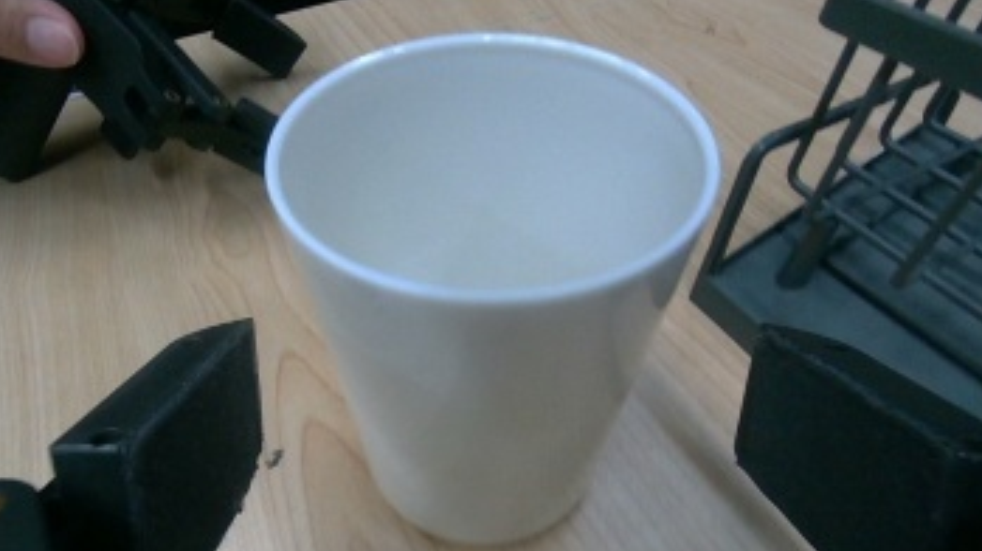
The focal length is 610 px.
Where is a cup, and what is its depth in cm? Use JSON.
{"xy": [491, 274], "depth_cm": 15.5}
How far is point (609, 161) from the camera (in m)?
0.127
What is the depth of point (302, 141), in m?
0.110
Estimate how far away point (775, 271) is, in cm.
19.1
